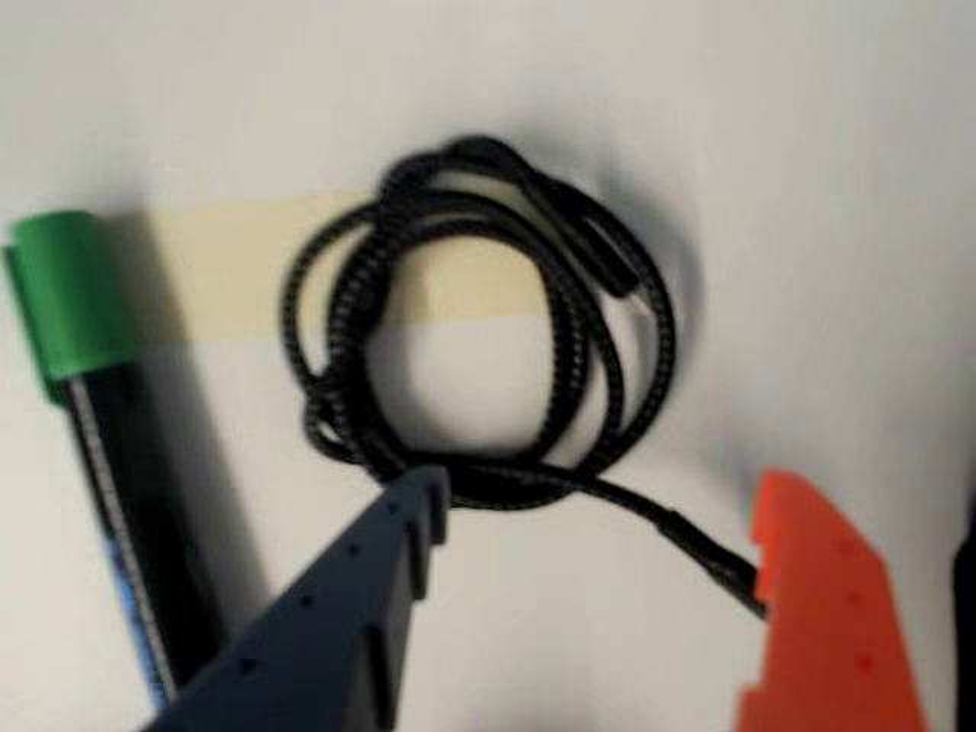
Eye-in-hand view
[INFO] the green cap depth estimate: 25.5 cm
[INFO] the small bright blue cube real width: small bright blue cube not visible
